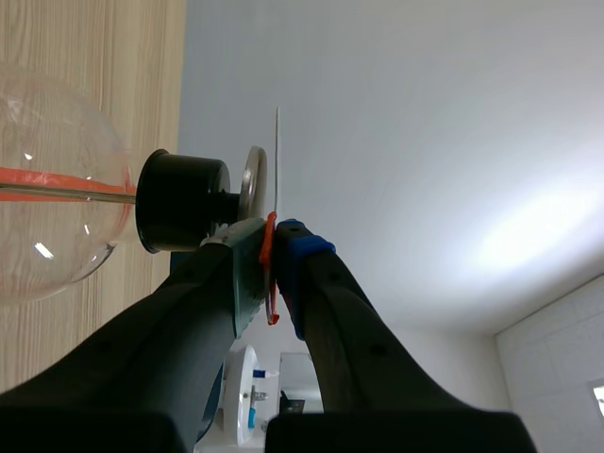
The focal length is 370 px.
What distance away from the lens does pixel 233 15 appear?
870mm

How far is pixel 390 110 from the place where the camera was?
1.11 meters

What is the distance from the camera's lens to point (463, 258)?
184.1cm

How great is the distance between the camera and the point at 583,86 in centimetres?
101.9

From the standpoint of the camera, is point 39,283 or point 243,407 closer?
point 39,283

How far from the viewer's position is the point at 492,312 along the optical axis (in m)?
2.43

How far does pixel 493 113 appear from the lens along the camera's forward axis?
1.11 meters

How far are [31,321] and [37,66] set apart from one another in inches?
6.55

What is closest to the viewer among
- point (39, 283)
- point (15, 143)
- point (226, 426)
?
point (15, 143)

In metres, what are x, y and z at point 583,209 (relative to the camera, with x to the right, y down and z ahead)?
(1.116, -0.058, 1.474)

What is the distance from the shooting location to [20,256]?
227 mm

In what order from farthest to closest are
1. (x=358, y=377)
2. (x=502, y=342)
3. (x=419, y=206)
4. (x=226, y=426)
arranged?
(x=502, y=342)
(x=226, y=426)
(x=419, y=206)
(x=358, y=377)

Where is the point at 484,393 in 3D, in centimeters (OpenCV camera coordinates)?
(124.4, 118.6, 256.8)

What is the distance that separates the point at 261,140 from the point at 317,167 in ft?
0.75

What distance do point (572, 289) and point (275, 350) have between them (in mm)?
1916

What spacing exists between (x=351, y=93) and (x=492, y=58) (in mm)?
377

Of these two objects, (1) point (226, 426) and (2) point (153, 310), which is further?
(1) point (226, 426)

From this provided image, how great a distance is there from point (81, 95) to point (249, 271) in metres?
0.26

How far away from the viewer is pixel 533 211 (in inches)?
59.04

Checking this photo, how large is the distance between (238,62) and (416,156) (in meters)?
0.66

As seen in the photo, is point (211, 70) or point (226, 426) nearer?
point (211, 70)

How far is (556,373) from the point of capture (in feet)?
7.04

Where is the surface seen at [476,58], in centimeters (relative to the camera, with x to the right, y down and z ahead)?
(44.3, -43.5, 96.2)
